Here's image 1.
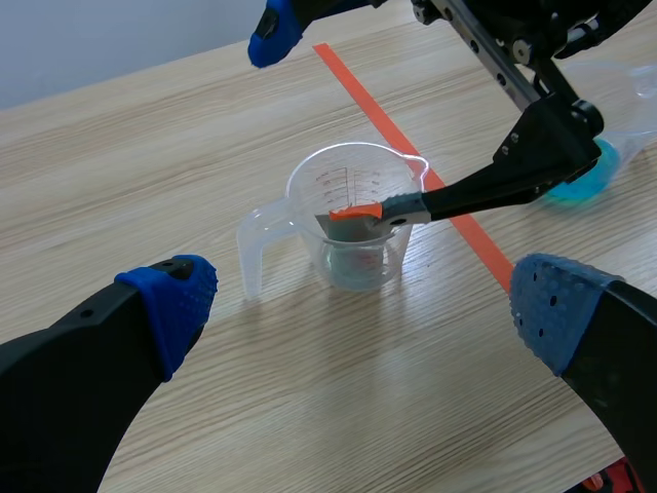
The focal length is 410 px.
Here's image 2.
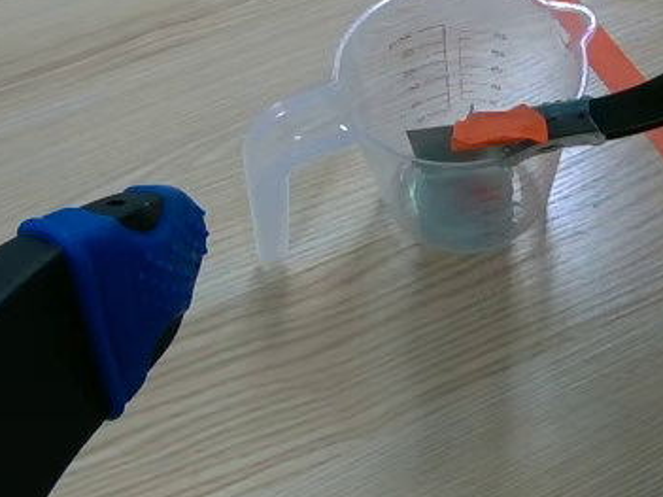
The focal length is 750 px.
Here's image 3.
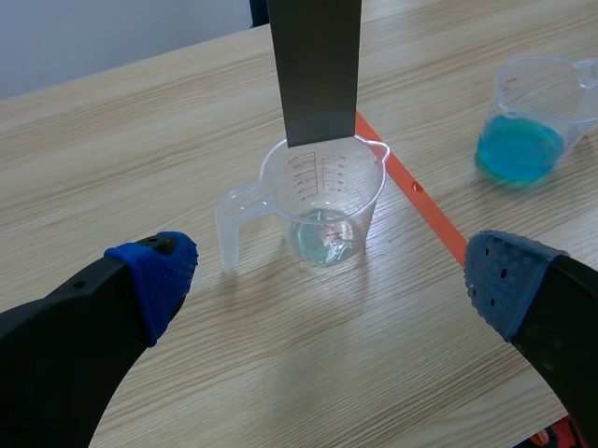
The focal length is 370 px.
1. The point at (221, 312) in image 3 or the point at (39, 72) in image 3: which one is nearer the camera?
It's the point at (221, 312) in image 3.
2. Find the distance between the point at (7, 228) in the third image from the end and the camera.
15.3 in from the camera.
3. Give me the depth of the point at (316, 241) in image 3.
Approximately 11.6 in.
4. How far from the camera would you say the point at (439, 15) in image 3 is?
21.7 in or so.
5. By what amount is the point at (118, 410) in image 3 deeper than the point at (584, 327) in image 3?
Around 7.8 in, I think.
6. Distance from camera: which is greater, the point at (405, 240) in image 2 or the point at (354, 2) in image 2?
The point at (354, 2) in image 2, by depth.
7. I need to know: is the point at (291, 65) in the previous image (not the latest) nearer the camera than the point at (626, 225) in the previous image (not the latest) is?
No.
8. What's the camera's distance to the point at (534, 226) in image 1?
Around 13.9 in.
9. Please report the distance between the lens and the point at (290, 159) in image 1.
I'd estimate 16.5 in.
